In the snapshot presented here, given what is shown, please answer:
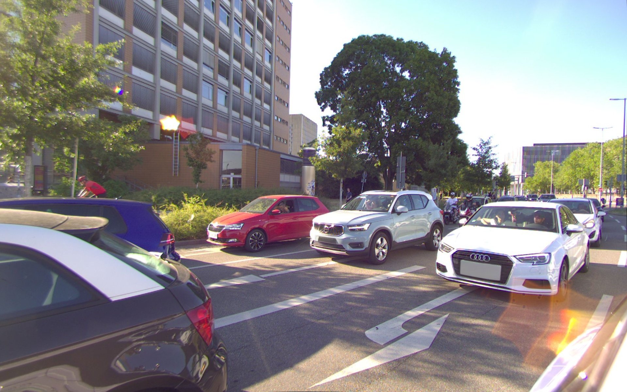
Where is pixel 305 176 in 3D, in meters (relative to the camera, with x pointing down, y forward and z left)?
(-1.03, 22.47, 0.27)

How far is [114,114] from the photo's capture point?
96.2ft

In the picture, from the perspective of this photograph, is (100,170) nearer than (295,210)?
No

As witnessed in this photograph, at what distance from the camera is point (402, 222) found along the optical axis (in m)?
7.72

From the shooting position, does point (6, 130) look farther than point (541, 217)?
Yes

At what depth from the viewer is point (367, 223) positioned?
274 inches

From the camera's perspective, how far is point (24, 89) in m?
7.21

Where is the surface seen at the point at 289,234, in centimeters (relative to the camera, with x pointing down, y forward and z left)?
(117, 929, 56)

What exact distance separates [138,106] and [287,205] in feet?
15.6

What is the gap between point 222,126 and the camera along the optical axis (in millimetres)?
44839

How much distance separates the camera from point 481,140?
33294mm

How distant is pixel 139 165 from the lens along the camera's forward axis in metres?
29.5

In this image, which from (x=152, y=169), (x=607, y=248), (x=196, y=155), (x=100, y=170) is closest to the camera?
(x=607, y=248)

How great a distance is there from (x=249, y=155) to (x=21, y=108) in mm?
19698

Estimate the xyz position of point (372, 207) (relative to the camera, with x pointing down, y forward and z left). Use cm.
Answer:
(42, 917, -180)

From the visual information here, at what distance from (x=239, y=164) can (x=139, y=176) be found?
8980mm

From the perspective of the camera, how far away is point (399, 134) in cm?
3504

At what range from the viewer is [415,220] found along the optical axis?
26.4ft

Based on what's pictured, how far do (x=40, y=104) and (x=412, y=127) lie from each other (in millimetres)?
31691

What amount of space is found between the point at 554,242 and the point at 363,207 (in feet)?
13.1

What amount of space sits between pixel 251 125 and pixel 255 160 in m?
25.3

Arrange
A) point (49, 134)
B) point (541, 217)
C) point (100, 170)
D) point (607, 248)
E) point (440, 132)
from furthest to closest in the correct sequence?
point (440, 132) → point (100, 170) → point (607, 248) → point (49, 134) → point (541, 217)

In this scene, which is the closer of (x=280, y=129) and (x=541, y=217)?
(x=541, y=217)
